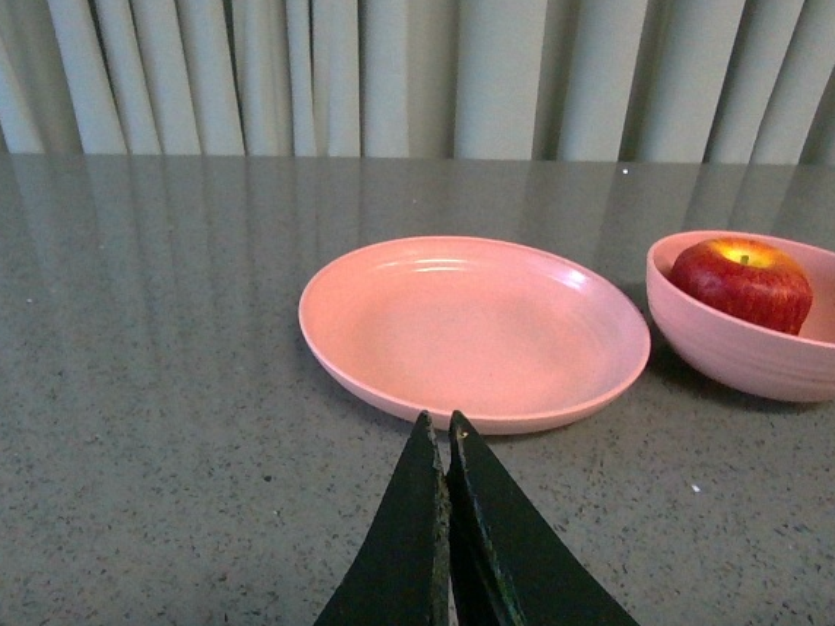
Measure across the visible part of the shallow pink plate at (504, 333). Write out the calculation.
True span ≈ 18.5 cm
Edges: (300, 312), (647, 357)
Apparent span = √((647 - 300)² + (357 - 312)²) = 350 px
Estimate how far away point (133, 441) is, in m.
0.274
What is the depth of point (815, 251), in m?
0.348
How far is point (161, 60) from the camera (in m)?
0.650
